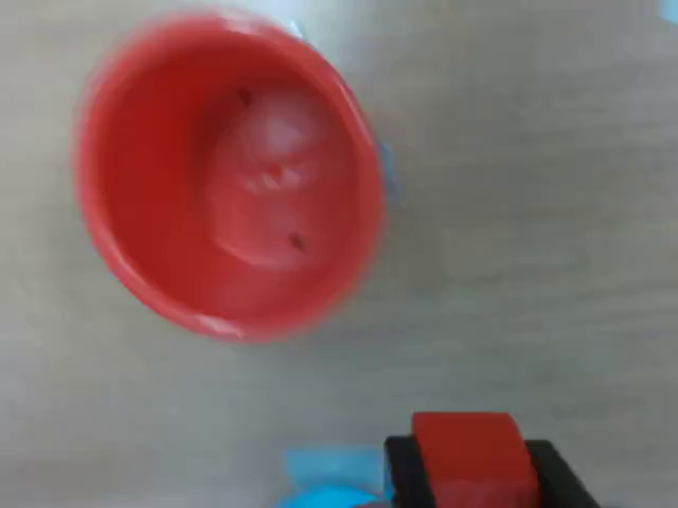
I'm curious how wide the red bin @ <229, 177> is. About 4 inches
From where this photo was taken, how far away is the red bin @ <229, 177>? About 11 inches
